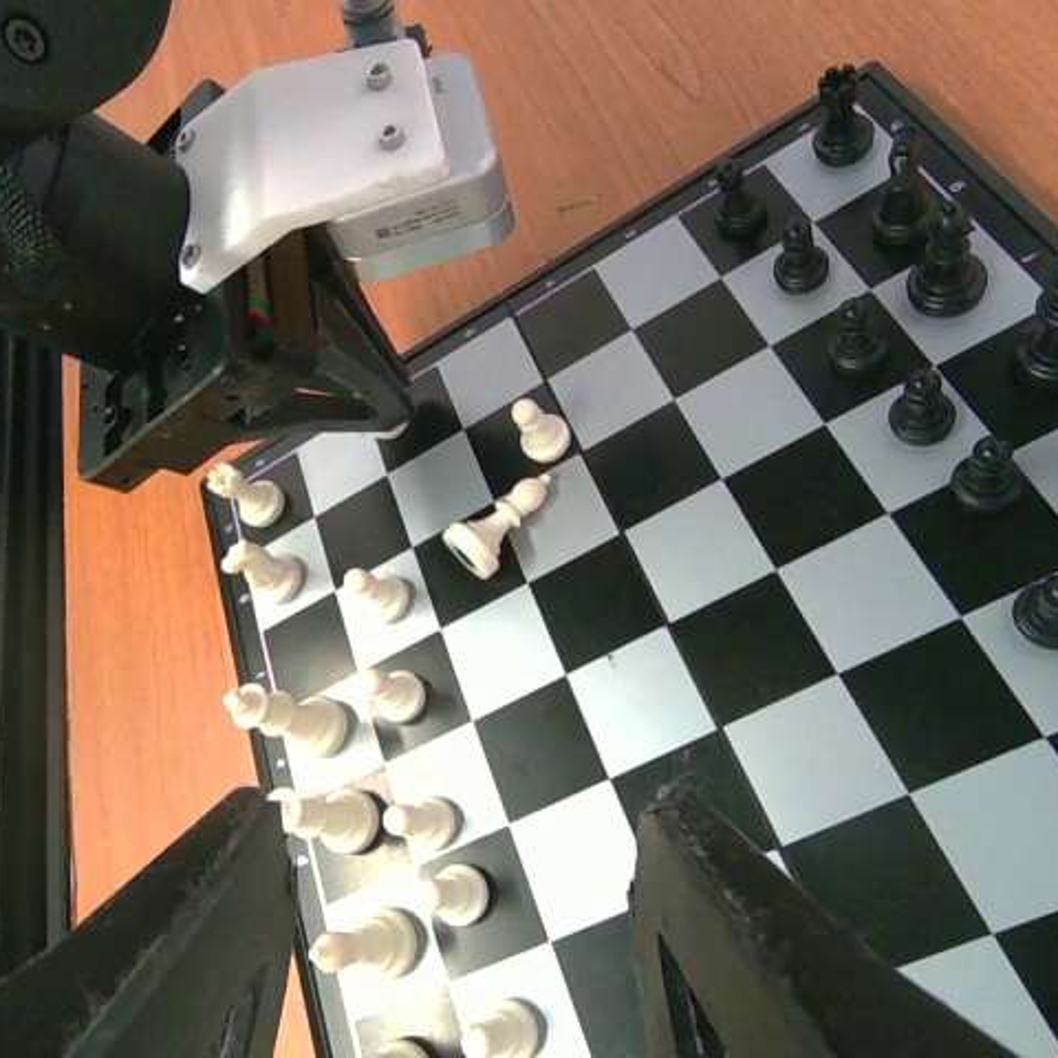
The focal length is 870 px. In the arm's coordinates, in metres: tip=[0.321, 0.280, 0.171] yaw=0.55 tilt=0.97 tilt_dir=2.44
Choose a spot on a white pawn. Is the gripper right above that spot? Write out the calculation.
White pawn: at (545, 439)
Spot straight below the gripper: (704, 893)
Error right in the image ≈ -0.032 m
Error up in the image ≈ 0.132 m
Image right, in the arm's axes = (cos(yaw), sin(yaw)) = (cos(0.55), sin(0.55)) = (0.853, 0.523)
Image up, in the arm's axes = (-sin(yaw), cos(yaw)) = (-0.523, 0.853)
Move = error right × image right + error up × image up = -0.032 × (0.853, 0.523) + 0.132 × (-0.523, 0.853) = (-0.096, 0.096) m
Target = tip + move = (0.321, 0.280) + (-0.096, 0.096) = (0.225, 0.376) m
Length of the move = √((-0.096)² + 0.096²) = 0.136 m
Lined up (within 0.02 m)? 0.136 ≥ 0.02, so no
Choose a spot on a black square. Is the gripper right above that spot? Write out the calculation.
Black square: at (942, 710)
Spot straight below the gripper: (704, 893)
Error right in the image ≈ 0.061 m
Error up in the image ≈ 0.039 m
Image right, in the arm's axes = (cos(yaw), sin(yaw)) = (cos(0.55), sin(0.55)) = (0.853, 0.523)
Image up, in the arm's axes = (-sin(yaw), cos(yaw)) = (-0.523, 0.853)
Move = error right × image right + error up × image up = 0.061 × (0.853, 0.523) + 0.039 × (-0.523, 0.853) = (0.032, 0.065) m
Target = tip + move = (0.321, 0.280) + (0.032, 0.065) = (0.353, 0.345) m
Length of the move = √(0.032² + 0.065²) = 0.072 m
Lined up (within 0.02 m)? 0.072 ≥ 0.02, so no
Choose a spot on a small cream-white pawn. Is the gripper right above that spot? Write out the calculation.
Small cream-white pawn: at (320, 721)
Spot straight below the gripper: (704, 893)
Error right in the image ≈ -0.109 m
Error up in the image ≈ 0.050 m
Image right, in the arm's axes = (cos(yaw), sin(yaw)) = (cos(0.55), sin(0.55)) = (0.853, 0.523)
Image up, in the arm's axes = (-sin(yaw), cos(yaw)) = (-0.523, 0.853)
Move = error right × image right + error up × image up = -0.109 × (0.853, 0.523) + 0.050 × (-0.523, 0.853) = (-0.119, -0.014) m
Target = tip + move = (0.321, 0.280) + (-0.119, -0.014) = (0.202, 0.266) m
Length of the move = √((-0.119)² + (-0.014)²) = 0.120 m
Lined up (within 0.02 m)? 0.120 ≥ 0.02, so no
